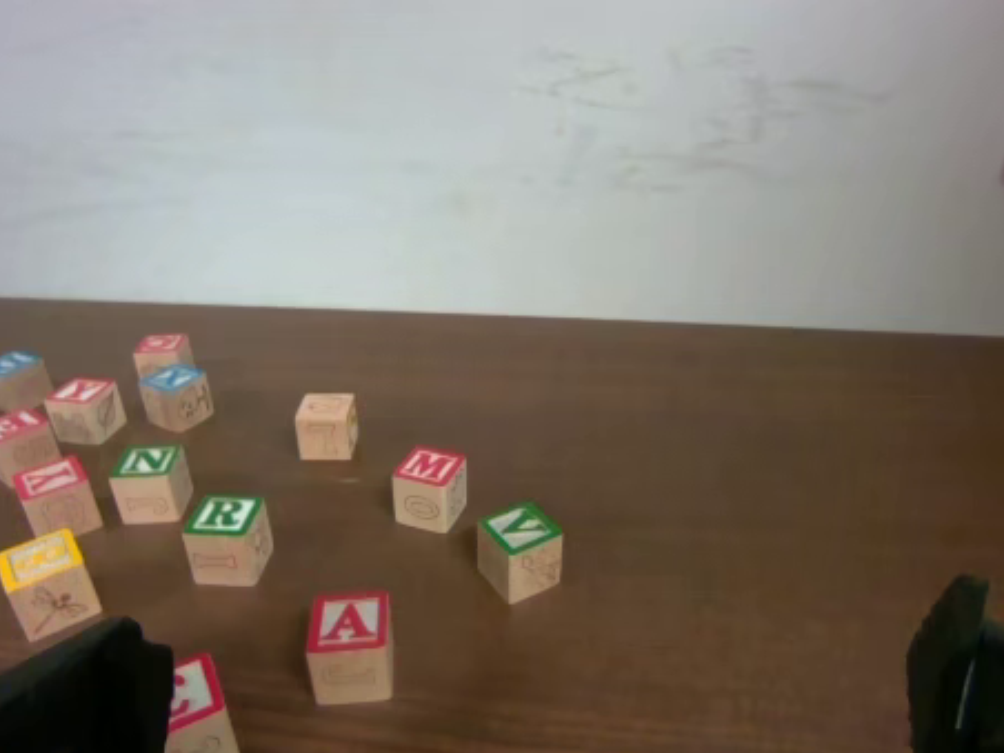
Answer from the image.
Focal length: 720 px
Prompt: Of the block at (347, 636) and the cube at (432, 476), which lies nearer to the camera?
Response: the block

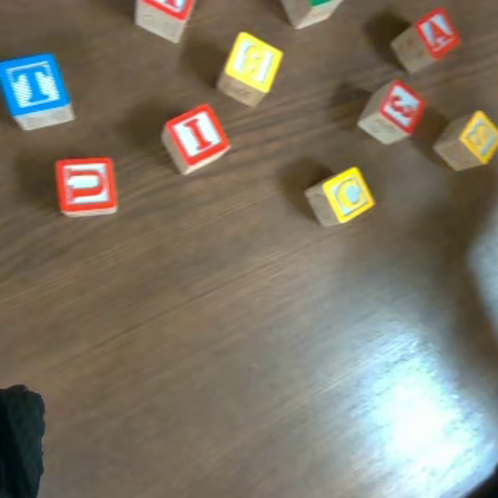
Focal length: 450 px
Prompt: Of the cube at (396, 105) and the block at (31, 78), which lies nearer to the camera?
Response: the block

